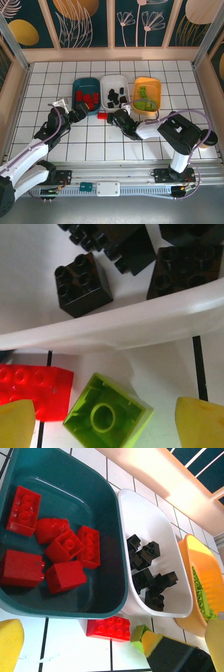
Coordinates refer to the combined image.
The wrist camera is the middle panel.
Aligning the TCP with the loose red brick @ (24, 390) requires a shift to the left.
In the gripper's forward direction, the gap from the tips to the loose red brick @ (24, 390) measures 2.9 centimetres.
